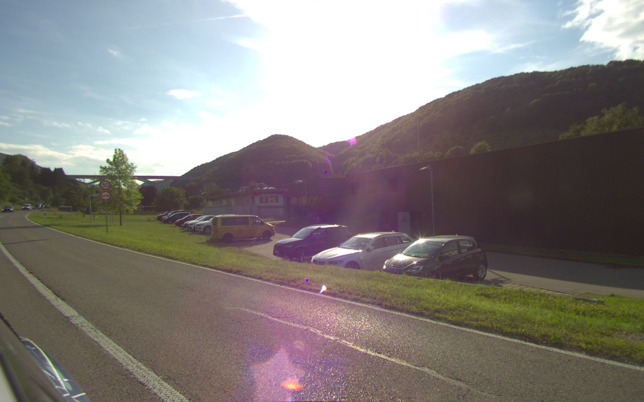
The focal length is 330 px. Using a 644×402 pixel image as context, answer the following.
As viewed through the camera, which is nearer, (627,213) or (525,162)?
(627,213)

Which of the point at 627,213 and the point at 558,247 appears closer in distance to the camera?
the point at 627,213

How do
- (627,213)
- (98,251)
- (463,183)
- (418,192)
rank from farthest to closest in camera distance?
1. (418,192)
2. (463,183)
3. (627,213)
4. (98,251)

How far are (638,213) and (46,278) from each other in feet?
70.8

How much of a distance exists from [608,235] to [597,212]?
1.12 metres

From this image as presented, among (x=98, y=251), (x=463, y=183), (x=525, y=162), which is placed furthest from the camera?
(x=463, y=183)

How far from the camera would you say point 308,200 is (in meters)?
40.4

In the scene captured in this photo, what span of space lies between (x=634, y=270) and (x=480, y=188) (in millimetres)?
9686

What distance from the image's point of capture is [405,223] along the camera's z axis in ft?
85.5

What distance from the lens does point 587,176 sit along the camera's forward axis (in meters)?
16.5

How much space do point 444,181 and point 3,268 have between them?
74.8ft

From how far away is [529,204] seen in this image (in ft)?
61.7

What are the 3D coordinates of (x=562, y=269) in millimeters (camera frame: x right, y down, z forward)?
(9383, 2599, 12805)

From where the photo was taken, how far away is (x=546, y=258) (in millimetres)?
15292

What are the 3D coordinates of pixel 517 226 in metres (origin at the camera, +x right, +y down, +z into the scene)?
(11.64, 1.52, 19.42)

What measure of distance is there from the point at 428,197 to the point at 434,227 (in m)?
3.99

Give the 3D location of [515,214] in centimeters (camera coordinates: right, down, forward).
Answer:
(1153, 84, 1949)

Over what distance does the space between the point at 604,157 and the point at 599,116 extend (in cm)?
4404

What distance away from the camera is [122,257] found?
10.2 metres

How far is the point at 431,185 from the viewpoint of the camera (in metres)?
24.5

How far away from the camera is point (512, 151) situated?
64.0 feet

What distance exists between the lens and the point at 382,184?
94.7 ft

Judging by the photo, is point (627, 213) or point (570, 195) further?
point (570, 195)
